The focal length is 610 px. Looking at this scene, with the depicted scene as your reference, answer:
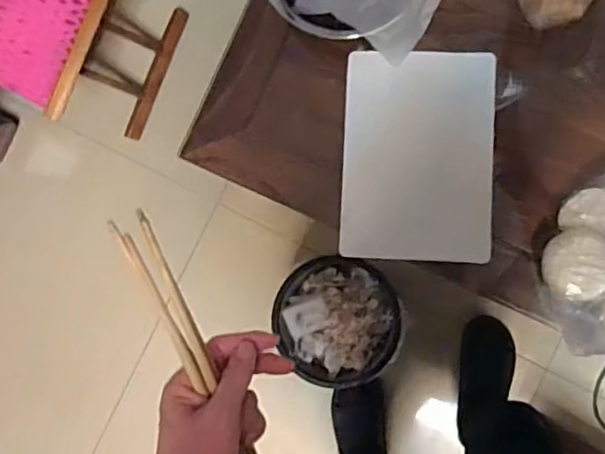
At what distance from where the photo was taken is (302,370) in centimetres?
119.0

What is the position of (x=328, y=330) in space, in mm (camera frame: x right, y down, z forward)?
(54, 188, 1158)

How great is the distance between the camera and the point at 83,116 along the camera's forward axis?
155.5 centimetres

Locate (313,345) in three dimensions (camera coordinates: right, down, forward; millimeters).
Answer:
(27, 217, 1169)

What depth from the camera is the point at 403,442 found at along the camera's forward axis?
1415 mm

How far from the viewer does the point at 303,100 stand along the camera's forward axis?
0.87 m

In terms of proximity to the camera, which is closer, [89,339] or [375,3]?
[375,3]

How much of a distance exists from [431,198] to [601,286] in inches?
9.38

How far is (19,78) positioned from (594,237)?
1.10 metres

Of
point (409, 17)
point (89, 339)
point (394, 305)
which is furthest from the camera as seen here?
point (89, 339)

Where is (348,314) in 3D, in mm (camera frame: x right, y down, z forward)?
(91, 158, 1146)

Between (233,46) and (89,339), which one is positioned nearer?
(233,46)

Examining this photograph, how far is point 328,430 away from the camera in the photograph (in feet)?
4.48

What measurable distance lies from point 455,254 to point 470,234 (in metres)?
0.03

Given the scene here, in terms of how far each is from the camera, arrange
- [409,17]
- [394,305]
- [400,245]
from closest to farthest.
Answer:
1. [409,17]
2. [400,245]
3. [394,305]

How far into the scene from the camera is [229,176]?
2.923 feet

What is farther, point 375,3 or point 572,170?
point 572,170

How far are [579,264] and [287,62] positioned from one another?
0.48 m

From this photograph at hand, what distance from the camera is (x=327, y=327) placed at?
1.16 meters

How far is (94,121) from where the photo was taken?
1.58m

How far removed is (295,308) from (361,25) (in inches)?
22.98

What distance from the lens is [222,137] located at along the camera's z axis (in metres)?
0.90

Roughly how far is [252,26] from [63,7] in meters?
0.54
